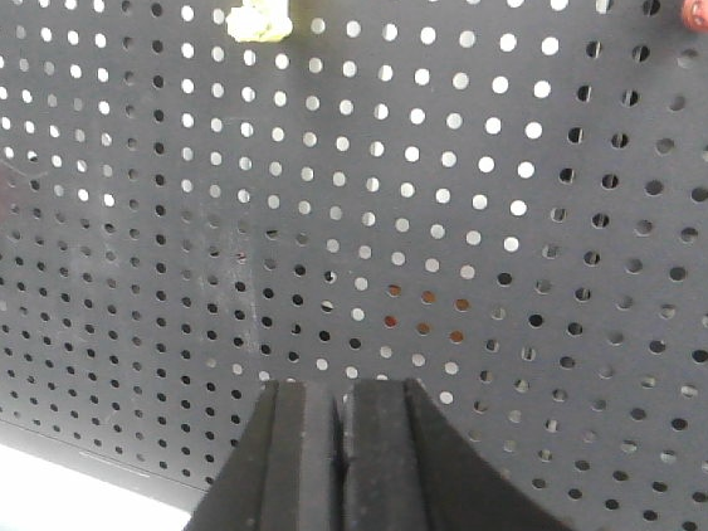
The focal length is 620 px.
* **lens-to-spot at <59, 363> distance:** 0.38 metres
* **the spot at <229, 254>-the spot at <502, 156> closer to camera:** the spot at <502, 156>
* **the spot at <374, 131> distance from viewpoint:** 0.27 metres
